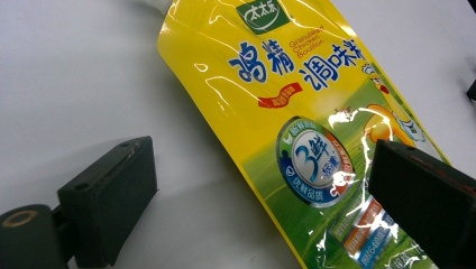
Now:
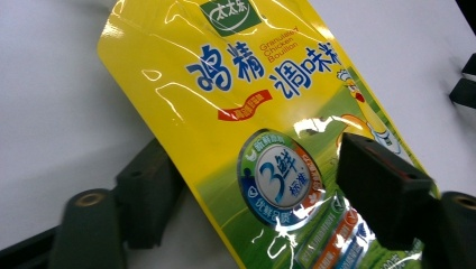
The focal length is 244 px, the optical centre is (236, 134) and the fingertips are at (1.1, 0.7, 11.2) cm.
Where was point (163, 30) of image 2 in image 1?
[208, 29]
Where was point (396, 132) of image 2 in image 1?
[420, 124]
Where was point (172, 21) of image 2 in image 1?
[215, 21]
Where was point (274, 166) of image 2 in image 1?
[308, 149]
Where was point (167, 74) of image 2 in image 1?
[213, 67]
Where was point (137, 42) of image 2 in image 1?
[187, 39]
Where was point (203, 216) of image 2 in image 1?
[248, 190]
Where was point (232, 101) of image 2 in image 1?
[269, 91]
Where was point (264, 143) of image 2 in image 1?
[299, 128]
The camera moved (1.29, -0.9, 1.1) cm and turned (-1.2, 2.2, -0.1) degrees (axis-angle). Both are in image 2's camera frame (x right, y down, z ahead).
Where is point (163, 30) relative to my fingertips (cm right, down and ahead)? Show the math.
Match in image 1: (208, 29)
Lens distortion: small
Without the rotation = (208, 29) rotated by (1.2, -2.2, 0.1) degrees = (198, 22)
Disparity in x = 198 - 163 = 35 px
Pixels from centre = 198 - 236 = -38 px
Depth = (focal length * move right - pixels from centre * move ahead) / disparity = (244 * 1.29 - (-38) * 1.1) / 35 = (314.76 - (-41.8)) / 35 = 356.56 / 35 = 10.2 cm
Right of the camera = (x - centre x) * depth / focal length = (163 - 236) * 10.2 / 244 = -3.1 cm
Down from the camera = (y - centre y) * depth / focal length = (30 - 134) * 10.2 / 244 = -4.3 cm
From the fingertips = (right, down, depth) - fingertips = (-3.1, -4.3, 10.2) - (1.1, 0.7, 11.2) = (-4.2, -5.0, -1.0) cm
Would the fingertips close on that exact spot? no
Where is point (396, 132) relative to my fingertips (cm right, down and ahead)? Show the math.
Match in image 1: (420, 124)
Lens distortion: small, but the parallax is too slight for a reliable depth
Depth by eye ~ 13.3 cm
Right of the camera = (x - centre x) * depth / focal length = (396 - 236) * 13.3 / 244 = 8.7 cm
Down from the camera = (y - centre y) * depth / focal length = (132 - 134) * 13.3 / 244 = -0.1 cm
From the fingertips = (right, down, depth) - fingertips = (8.7, -0.1, 13.3) - (1.1, 0.7, 11.2) = (7.6, -0.8, 2.1) cm
Would the fingertips close on that exact spot? no
